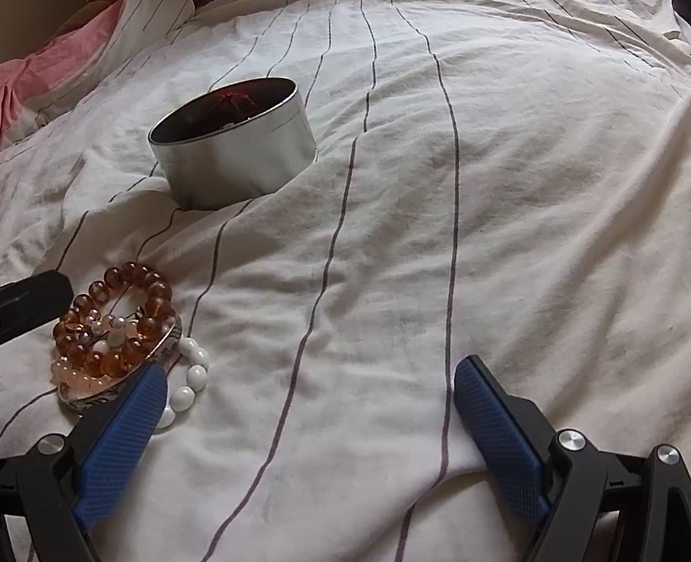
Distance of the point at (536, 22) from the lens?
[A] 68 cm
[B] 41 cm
[B] 41 cm
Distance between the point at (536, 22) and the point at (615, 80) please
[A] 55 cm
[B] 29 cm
[B] 29 cm
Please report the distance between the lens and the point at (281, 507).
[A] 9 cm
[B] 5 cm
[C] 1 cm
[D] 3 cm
[A] 9 cm
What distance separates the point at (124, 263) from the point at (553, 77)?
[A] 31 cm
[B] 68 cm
[A] 31 cm
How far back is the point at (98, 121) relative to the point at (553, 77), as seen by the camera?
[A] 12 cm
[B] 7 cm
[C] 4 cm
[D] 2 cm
[A] 12 cm
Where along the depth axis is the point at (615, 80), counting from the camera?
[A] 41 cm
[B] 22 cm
[B] 22 cm
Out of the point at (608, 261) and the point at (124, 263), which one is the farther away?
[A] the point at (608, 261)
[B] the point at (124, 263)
[B] the point at (124, 263)
